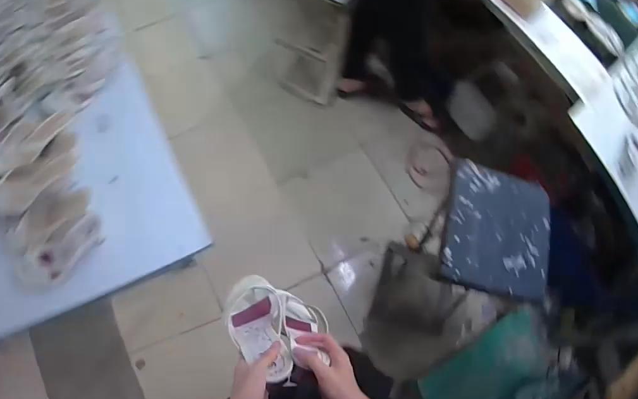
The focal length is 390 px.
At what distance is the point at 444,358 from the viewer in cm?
125.3

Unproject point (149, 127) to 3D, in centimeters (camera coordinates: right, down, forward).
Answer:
(-35.8, -15.2, 76.3)

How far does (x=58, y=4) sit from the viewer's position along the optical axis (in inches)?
34.47

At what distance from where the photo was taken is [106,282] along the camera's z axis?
2.170 feet

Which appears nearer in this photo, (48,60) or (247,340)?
(247,340)

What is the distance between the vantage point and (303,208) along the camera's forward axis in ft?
4.836

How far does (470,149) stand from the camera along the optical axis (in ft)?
5.661

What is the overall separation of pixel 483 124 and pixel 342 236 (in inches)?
34.08

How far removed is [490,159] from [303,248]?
981 millimetres

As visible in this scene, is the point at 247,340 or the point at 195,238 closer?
the point at 247,340

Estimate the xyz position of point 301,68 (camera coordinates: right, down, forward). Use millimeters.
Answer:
(-65, -580, 1669)

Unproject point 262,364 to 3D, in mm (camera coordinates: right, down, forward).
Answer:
(-63, 209, 456)

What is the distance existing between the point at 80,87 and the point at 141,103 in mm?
174

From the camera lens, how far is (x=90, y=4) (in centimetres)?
90.0

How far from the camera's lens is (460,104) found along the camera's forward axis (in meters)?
1.696

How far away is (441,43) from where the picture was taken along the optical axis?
1595 millimetres

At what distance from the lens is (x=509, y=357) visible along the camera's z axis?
4.045 feet

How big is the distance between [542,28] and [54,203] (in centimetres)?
141.5

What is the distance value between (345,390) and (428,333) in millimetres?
956

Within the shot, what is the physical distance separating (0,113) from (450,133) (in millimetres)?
1734
